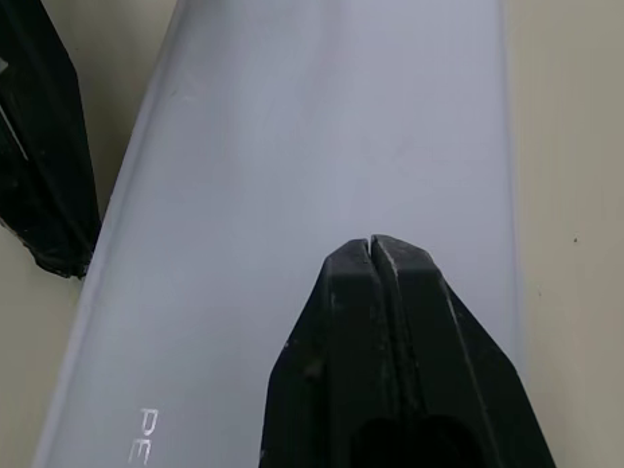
Who's closer to the camera, the spot at (523, 413) or the pencil case near (327, 147)?
spot at (523, 413)

Could you check if the spot at (131, 374) is closer to the camera than 200mm? (yes/no)
Yes.

The pencil case near (327, 147) to the spot at (59, 112), how far (mm)? Leave out the unit.
53

distance the spot at (57, 174) and the spot at (131, 374)
Use mm. Leave out the unit.
38

Please report the distance between the lens and the spot at (291, 236). Use mm. Leave out the unit.
104

What depth would a depth sensor at the camera report for the spot at (240, 272) (mm)? Leave out the unit.
100

Quick one: depth of the spot at (57, 174) (mm)? Leave out the unit.
96

Work out how far the spot at (139, 260) is from the spot at (240, 272). Use mm. Leave out the unit.
19

